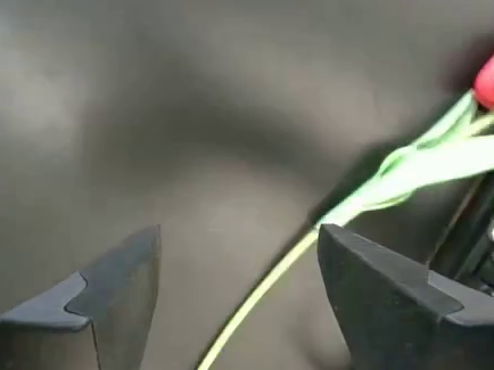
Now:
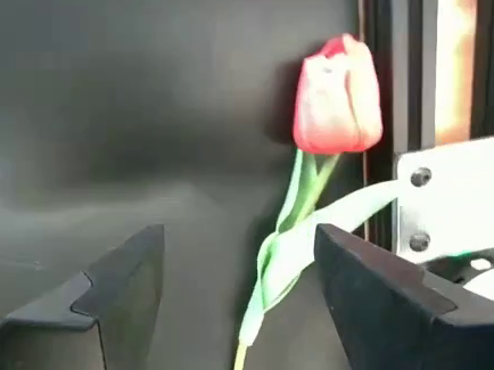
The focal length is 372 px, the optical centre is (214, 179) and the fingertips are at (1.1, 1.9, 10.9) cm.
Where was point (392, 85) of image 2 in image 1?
out of view
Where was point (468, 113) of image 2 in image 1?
out of view
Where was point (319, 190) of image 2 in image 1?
[466, 136]
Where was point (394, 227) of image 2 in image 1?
out of view
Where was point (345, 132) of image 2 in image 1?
out of view
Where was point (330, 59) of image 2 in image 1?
out of view
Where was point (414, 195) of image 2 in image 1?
out of view
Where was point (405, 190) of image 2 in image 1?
out of view
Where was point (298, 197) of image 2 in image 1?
[443, 134]
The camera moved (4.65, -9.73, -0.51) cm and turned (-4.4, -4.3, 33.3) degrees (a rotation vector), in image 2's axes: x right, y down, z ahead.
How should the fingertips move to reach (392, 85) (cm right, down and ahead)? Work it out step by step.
Match in image 1: out of view, so can't triangulate
Depth by eye ≈ 14.1 cm
Right of the camera = (x - centre x) × depth / focal length = (392 - 214) × 14.1 / 372 = 6.7 cm
Down from the camera = (y - centre y) × depth / focal length = (85 - 179) × 14.1 / 372 = -3.6 cm
Offset = (right, down, depth) - fingertips = (6.7, -3.6, 14.1) - (1.1, 1.9, 10.9) = (5.6, -5.5, 3.2) cm
Between the fingers? no
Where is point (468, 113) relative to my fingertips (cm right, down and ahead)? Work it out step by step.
Match in image 1: out of view, so can't triangulate
Depth by eye ≈ 15.6 cm
Right of the camera ≈ 10.8 cm
Down from the camera ≈ -2.8 cm
Offset = (right, down, depth) - fingertips = (10.8, -2.8, 15.6) - (1.1, 1.9, 10.9) = (9.7, -4.7, 4.7) cm
Between the fingers? no
